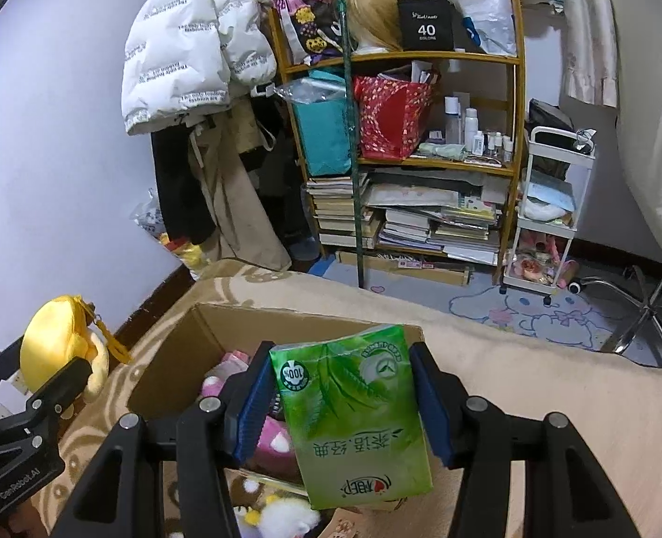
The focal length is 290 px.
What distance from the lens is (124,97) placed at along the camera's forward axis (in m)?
0.500

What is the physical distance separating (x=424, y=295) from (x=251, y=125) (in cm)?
83.1

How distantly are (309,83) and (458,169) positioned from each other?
1.675 ft

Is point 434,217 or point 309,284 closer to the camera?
point 309,284

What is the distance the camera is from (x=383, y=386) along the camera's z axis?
0.313ft

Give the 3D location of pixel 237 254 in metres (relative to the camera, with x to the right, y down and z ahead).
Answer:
(-0.372, -0.058, 1.115)

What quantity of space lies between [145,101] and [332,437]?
764 mm

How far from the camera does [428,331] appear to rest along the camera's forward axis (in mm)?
357

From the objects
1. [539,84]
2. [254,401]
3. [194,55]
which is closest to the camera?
[254,401]

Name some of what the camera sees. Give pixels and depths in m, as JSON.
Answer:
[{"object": "wooden shelf", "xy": [438, 164], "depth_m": 0.754}, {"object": "white trolley", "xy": [551, 215], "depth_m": 0.641}, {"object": "pink plush toy", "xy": [269, 436], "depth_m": 0.216}, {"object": "white puffer jacket", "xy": [180, 51], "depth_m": 0.481}, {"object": "green tissue pack", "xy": [358, 413], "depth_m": 0.094}, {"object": "open cardboard box", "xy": [297, 321], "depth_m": 0.264}]

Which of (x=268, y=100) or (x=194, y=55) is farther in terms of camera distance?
(x=268, y=100)

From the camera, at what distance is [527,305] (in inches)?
32.24

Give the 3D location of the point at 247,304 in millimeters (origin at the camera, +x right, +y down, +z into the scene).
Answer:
(-134, 56, 454)

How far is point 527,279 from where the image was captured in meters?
0.819

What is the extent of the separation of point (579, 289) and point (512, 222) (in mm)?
403

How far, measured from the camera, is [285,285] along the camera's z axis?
48.6 cm

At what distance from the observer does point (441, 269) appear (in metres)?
0.964

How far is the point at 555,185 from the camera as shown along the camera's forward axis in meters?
0.679
